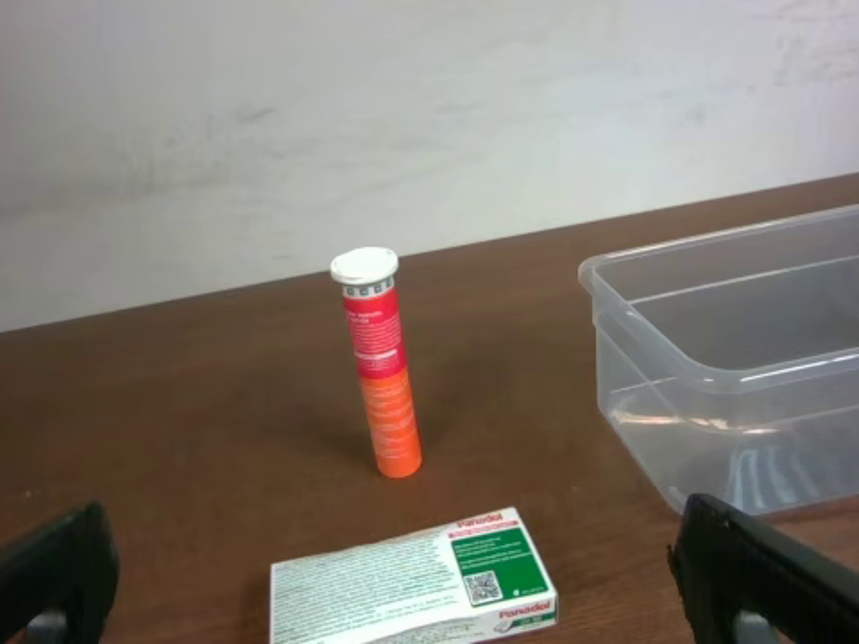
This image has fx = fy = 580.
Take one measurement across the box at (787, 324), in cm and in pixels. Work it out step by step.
Real span ≈ 16.0 cm
Opposite edges: (768, 224), (822, 500)
Apparent span = √((822 − 768)² + (500 − 224)²) = 281 px
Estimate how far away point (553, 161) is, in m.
0.62
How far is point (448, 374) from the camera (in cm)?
43.5
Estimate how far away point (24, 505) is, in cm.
37.5
